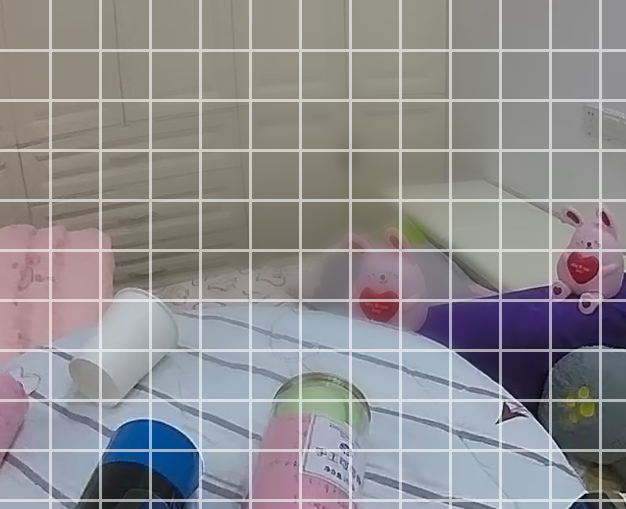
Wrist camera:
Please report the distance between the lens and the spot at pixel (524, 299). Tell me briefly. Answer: Somewhere near 2.9 feet.
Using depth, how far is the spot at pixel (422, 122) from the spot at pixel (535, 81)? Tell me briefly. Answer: 2.1 feet
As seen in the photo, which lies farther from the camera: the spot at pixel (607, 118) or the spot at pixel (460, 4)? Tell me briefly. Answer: Farther: the spot at pixel (460, 4)
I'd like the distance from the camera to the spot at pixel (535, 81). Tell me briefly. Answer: Roughly 5.2 feet.
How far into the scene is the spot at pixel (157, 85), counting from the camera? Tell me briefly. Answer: 6.3 feet, roughly.
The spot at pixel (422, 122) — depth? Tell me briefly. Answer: 7.2 feet, roughly.
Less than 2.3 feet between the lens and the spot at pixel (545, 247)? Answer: No
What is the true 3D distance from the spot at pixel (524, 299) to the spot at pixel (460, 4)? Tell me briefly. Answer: It's about 4.8 feet.
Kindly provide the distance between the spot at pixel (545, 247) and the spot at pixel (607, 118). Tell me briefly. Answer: Estimated: 1.2 feet.
